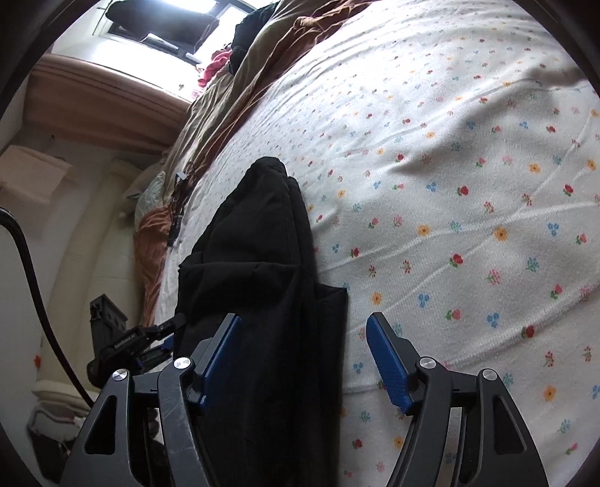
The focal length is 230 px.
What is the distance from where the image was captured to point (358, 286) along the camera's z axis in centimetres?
14.0

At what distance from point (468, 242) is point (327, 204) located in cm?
11.5

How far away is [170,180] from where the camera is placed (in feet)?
3.362

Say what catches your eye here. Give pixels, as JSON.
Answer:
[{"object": "black cable", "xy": [37, 300]}]

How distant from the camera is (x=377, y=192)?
147mm

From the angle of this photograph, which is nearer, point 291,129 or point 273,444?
point 273,444

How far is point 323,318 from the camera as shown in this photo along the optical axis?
0.140 meters

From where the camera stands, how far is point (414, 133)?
136 mm

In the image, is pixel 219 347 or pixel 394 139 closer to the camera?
pixel 219 347

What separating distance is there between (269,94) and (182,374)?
63.0 cm

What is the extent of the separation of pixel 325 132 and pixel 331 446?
0.289 metres

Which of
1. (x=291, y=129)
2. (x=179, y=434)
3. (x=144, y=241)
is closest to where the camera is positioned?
(x=179, y=434)

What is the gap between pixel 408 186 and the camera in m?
0.130

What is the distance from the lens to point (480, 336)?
7.8cm

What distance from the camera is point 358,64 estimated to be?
0.237 m

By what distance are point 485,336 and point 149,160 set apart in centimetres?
197.0

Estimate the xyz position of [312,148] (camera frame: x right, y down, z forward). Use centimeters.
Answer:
(1.0, -12.5, 24.2)

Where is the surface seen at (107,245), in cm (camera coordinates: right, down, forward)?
(-120.6, -8.5, 104.1)
